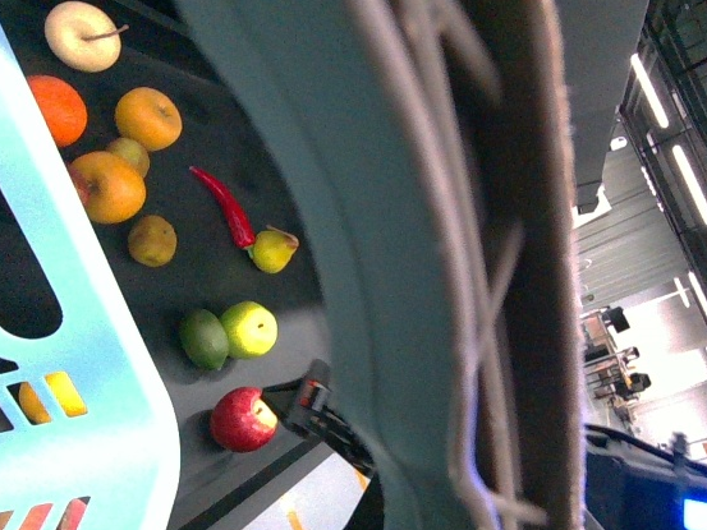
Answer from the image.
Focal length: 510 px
Is the green fruit at (203,337) more than 30 millimeters in width? True or false?
true
From the image, estimate how long the green fruit at (203,337) really is.
Approximately 75 millimeters.
